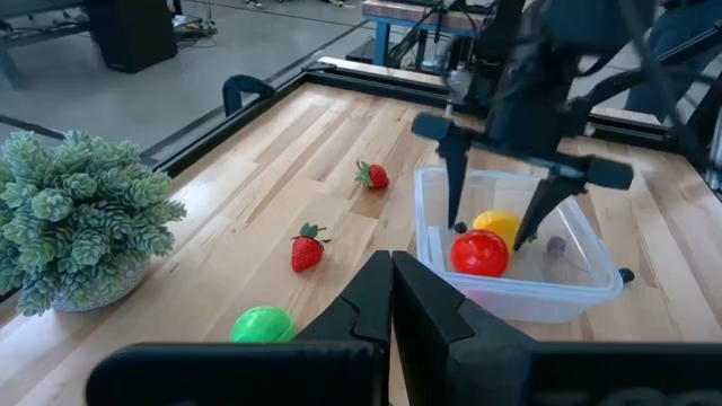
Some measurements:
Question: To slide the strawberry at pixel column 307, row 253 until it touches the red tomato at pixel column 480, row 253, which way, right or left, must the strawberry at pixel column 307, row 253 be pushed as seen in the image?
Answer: right

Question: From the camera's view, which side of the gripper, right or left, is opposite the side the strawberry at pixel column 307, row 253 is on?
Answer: right

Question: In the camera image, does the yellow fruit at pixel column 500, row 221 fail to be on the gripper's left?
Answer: yes

